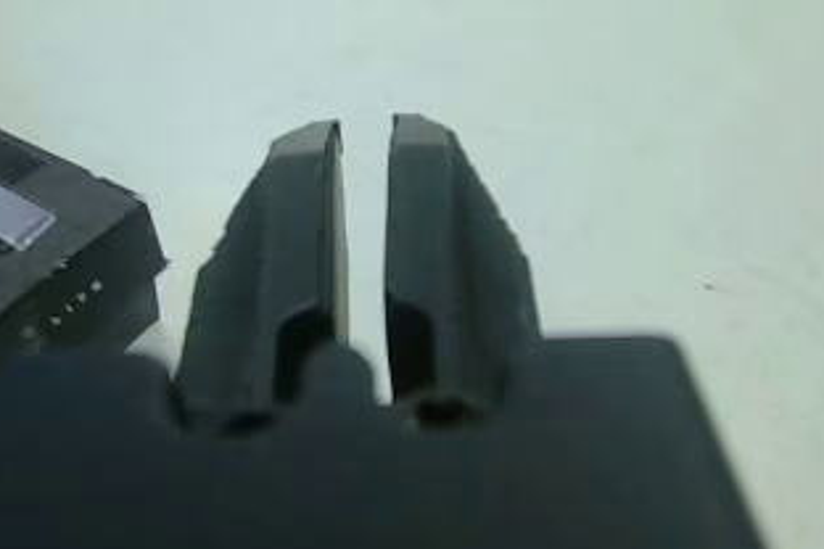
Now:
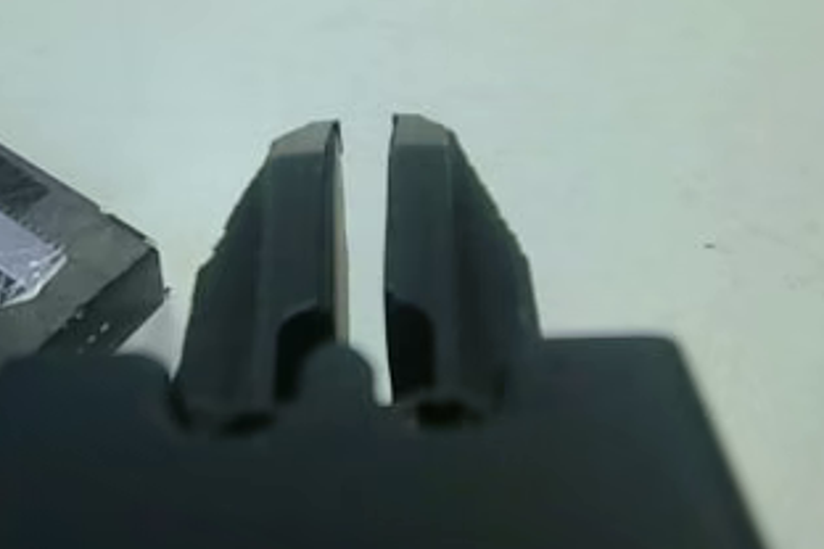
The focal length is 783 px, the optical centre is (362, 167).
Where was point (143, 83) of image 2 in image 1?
[158, 105]
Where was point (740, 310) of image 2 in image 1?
[741, 352]
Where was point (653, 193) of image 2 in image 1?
[658, 232]
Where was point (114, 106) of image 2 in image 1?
[128, 128]
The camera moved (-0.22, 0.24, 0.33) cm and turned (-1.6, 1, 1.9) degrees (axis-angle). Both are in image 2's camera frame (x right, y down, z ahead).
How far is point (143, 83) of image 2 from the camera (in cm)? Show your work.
Same point in image 1: (158, 105)
Lens distortion: small
With the camera's turn undone = (158, 105) rotated by (1.6, -1, -1.9) degrees = (140, 90)
Disparity in y = 90 − 83 = 7 px, too small to triangulate
Depth ≈ 27.7 cm
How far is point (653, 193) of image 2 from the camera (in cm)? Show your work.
Same point in image 1: (658, 232)
Lens distortion: small
With the camera's turn undone = (658, 232) rotated by (1.6, -1, -1.9) degrees = (644, 200)
Disparity in x = 644 − 653 = -9 px, too small to triangulate
Depth ≈ 25.9 cm
